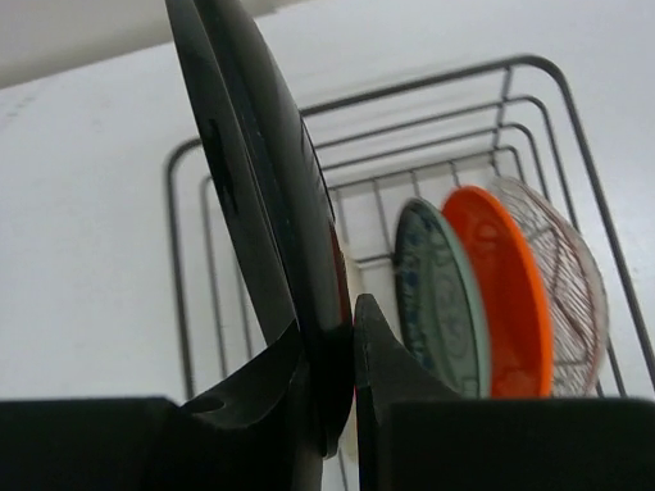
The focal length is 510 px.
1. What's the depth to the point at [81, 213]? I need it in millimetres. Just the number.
469
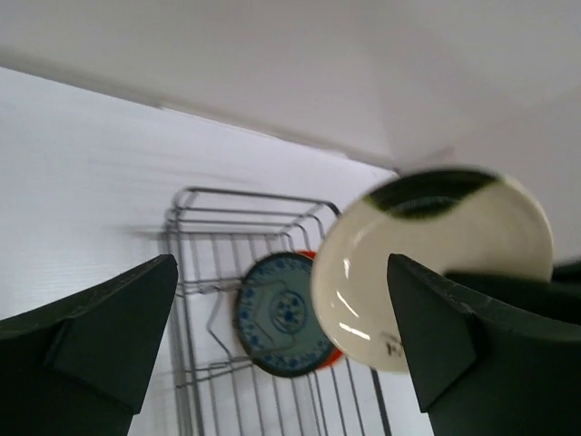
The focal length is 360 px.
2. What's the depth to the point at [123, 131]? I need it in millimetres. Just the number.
443
